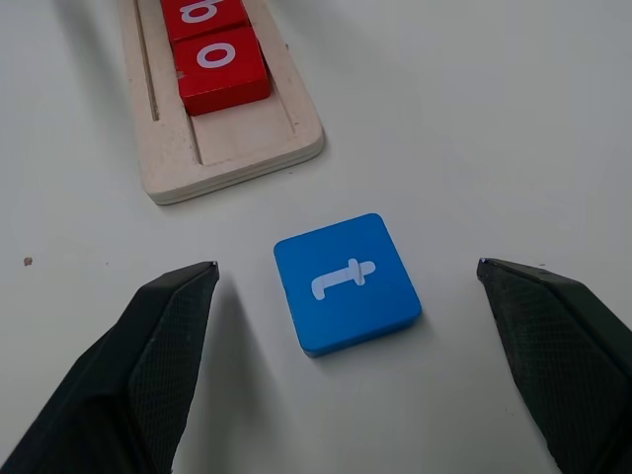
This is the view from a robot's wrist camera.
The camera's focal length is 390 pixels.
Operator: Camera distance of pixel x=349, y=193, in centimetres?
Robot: 12.6
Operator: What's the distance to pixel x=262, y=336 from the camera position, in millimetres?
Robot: 106
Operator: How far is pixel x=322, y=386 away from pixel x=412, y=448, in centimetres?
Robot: 2.5
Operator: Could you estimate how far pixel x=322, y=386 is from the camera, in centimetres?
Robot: 9.9
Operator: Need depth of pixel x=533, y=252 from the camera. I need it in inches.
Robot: 4.4
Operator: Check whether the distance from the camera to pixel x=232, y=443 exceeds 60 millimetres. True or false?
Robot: true
